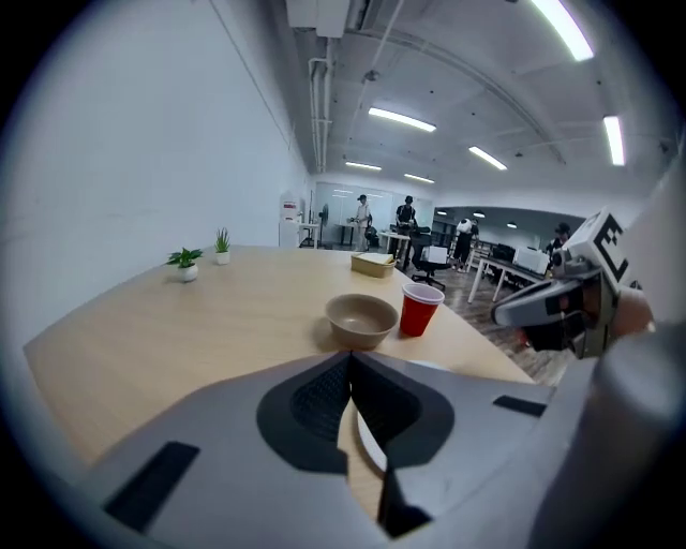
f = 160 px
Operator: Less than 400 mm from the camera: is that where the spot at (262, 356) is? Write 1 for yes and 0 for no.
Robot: 1
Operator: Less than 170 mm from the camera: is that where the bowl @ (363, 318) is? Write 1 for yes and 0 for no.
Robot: 0
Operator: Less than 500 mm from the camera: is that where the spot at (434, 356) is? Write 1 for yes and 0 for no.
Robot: 1
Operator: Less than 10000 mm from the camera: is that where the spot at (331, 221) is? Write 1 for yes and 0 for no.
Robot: 1
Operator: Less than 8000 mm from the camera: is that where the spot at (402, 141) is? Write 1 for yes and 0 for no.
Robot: 1
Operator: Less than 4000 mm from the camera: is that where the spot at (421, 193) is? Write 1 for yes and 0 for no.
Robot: 0
